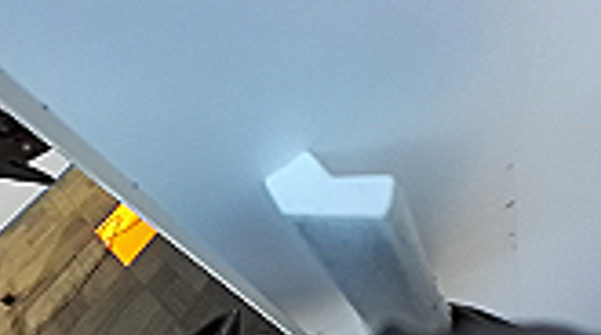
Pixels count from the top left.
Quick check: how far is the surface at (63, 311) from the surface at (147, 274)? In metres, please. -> approximately 0.603 m
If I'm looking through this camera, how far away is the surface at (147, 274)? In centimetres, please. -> approximately 168.2 cm
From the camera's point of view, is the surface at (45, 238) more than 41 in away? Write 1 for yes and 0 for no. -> 1
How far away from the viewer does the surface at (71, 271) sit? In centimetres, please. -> approximately 199.4 cm
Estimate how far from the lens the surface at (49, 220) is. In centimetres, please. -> approximately 261.2 cm
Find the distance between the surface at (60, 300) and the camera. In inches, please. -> approximately 72.8 in
